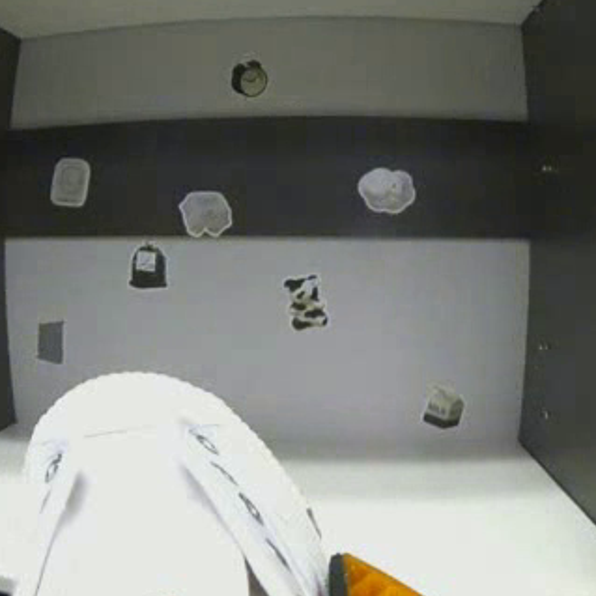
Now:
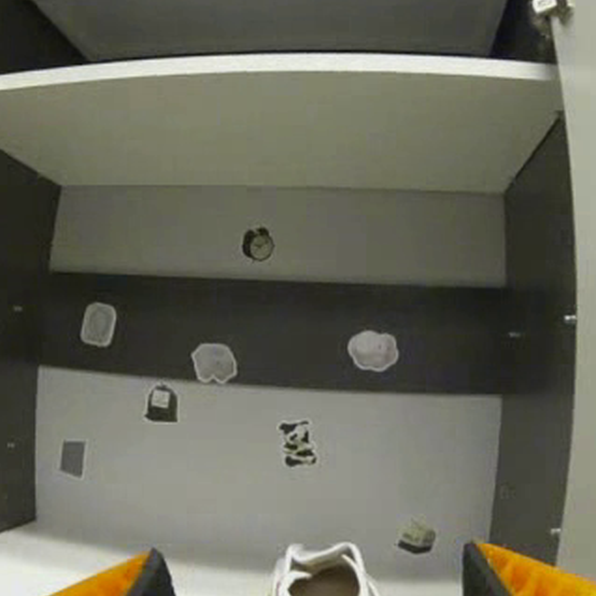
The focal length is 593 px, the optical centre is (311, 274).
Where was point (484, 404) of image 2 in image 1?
[512, 249]
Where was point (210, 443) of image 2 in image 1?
[206, 309]
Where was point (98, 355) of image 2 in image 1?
[72, 219]
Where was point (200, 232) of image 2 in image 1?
[182, 71]
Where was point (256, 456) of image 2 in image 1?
[259, 321]
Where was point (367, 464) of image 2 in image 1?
[385, 322]
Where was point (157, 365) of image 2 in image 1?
[140, 223]
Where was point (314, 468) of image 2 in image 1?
[326, 329]
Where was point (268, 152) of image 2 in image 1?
out of view
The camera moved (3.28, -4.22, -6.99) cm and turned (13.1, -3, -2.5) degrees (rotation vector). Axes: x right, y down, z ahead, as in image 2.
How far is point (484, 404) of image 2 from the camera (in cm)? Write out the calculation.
In image 1: (512, 249)
Lens distortion: too large to triangulate
Estimated depth ~ 60.4 cm
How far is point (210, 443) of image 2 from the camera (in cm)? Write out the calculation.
In image 1: (206, 309)
Lens distortion: too large to triangulate
Estimated depth ~ 61.6 cm
